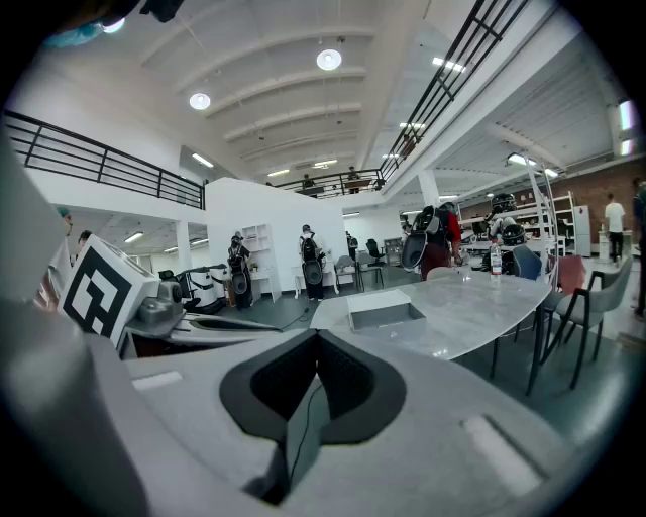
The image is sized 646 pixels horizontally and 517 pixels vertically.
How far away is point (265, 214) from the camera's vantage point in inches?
145.75

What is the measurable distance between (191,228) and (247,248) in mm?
2056

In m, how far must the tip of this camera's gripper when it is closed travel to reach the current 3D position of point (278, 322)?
2.497

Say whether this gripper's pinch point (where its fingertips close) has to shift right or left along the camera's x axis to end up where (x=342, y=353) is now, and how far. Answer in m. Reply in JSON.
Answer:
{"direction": "right", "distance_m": 0.019}

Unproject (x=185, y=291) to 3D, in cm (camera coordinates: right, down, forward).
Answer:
(-284.0, 77.8, 256.6)

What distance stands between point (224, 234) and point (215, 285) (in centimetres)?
138.7

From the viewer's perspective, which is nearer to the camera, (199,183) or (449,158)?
(449,158)

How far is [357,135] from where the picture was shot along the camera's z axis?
5299 millimetres

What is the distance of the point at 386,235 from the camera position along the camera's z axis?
5486mm

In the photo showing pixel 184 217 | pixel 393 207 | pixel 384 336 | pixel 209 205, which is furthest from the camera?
pixel 393 207

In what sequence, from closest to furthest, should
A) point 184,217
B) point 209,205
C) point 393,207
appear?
1. point 184,217
2. point 209,205
3. point 393,207

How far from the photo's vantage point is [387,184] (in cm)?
427.1

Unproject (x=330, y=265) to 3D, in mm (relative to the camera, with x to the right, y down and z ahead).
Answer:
(248, 235, 3399)

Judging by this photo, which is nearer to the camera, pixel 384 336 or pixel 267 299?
pixel 384 336

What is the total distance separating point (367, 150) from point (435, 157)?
3654 mm

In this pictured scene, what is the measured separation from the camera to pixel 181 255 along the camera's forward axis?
307.3cm

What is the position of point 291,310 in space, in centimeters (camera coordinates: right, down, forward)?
(-52.5, 103.7, 270.7)

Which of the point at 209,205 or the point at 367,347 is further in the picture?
the point at 209,205

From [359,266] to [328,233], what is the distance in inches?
42.58

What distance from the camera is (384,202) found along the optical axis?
4840 mm

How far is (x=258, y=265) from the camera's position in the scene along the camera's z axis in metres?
3.762

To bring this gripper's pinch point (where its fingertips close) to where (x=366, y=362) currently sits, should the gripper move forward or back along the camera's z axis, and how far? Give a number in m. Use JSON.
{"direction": "back", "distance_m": 0.046}

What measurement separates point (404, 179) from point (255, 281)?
4.566 m

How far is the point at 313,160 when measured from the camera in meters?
5.994

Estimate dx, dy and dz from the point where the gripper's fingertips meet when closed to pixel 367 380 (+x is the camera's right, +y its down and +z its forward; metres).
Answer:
(0.029, 0.003, -0.052)

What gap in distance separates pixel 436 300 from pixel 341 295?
8.502ft

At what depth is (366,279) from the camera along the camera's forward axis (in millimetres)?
3963
